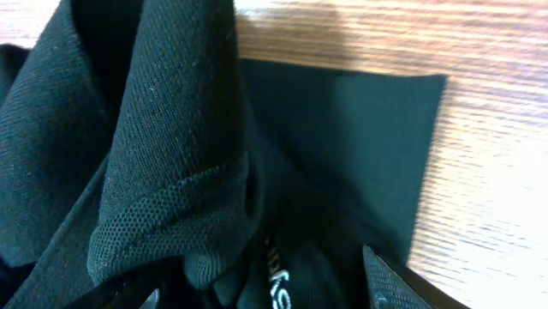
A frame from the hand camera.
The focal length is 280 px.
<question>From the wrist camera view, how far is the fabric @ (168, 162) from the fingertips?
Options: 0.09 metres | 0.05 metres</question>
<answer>0.05 metres</answer>
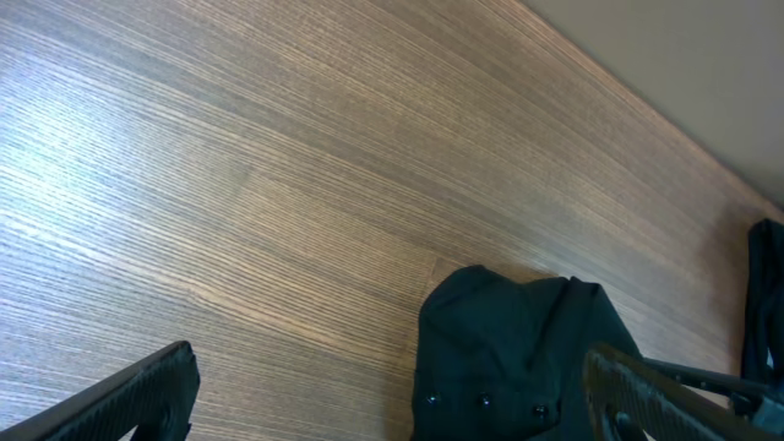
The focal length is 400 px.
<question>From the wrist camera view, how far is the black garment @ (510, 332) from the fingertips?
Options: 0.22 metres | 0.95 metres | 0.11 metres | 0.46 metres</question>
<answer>0.22 metres</answer>
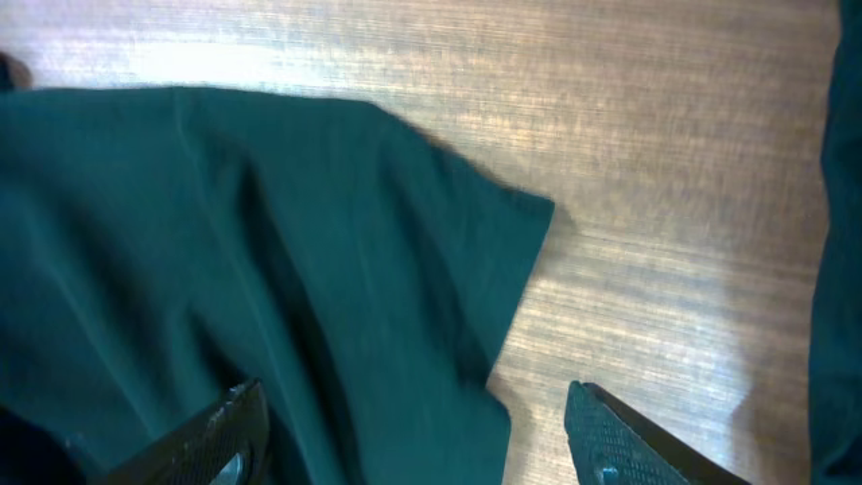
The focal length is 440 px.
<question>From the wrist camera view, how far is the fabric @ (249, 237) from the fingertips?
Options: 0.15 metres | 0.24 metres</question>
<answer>0.15 metres</answer>
